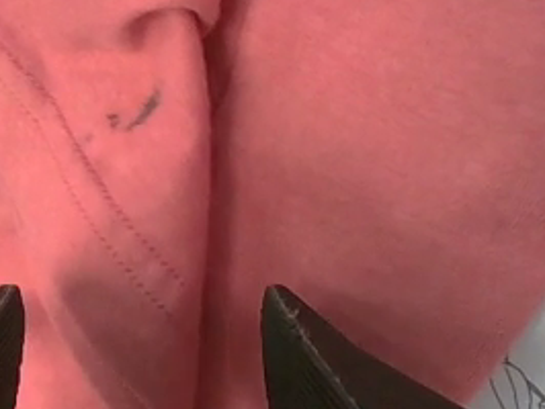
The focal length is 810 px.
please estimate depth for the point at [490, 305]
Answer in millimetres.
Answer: 141
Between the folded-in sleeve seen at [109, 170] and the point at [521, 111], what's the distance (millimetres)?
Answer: 77
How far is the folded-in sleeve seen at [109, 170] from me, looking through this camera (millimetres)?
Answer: 162
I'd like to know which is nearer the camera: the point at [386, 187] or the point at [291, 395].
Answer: point at [291, 395]
